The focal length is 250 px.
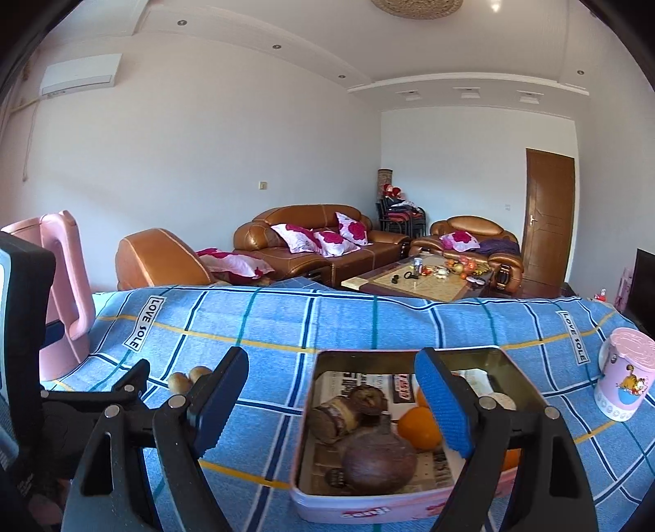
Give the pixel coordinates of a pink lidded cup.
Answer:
[626, 376]

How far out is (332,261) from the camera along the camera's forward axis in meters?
2.244

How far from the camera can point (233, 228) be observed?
7.919ft

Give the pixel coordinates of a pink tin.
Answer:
(360, 510)

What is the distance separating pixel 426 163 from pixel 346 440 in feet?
14.751

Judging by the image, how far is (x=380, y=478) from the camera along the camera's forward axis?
11.4 cm

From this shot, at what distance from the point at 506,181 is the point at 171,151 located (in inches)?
175.19

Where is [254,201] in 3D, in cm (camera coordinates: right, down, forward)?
(-81.5, -86.6, 253.4)

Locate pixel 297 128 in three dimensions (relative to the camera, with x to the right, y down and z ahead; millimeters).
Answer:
(-409, -1927, 2719)

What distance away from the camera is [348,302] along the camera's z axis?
31.4cm

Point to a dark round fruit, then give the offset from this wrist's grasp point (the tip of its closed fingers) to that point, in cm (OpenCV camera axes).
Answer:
(379, 458), offset (2.8, 6.9, -0.8)

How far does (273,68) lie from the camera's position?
2.170 m

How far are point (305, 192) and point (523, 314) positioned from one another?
10.093 ft

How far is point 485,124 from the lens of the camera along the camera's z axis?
295.4 centimetres

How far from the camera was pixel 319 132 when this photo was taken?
2994 millimetres

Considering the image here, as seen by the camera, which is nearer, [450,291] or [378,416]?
[378,416]

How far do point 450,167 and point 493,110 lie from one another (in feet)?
4.598

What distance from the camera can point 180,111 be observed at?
63.44 inches

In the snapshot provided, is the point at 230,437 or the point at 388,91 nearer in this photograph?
the point at 230,437

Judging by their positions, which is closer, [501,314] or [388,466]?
[388,466]

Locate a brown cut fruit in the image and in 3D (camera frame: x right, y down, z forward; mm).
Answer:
(347, 411), at (14, 102, 179)
